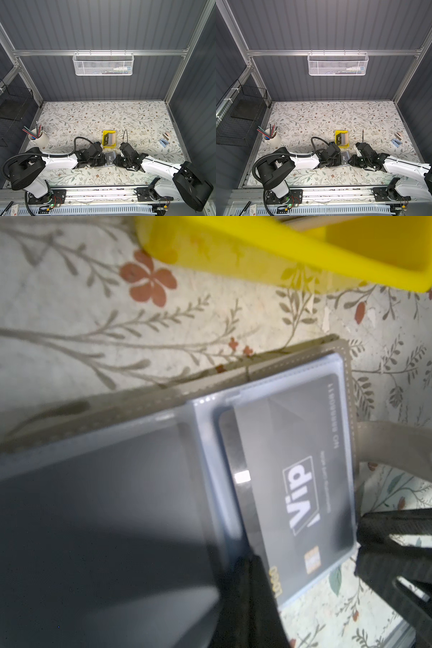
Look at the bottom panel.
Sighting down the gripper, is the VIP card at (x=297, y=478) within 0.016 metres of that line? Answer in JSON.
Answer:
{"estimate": false}
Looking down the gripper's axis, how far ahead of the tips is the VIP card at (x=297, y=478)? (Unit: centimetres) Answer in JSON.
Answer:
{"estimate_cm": 1.9}
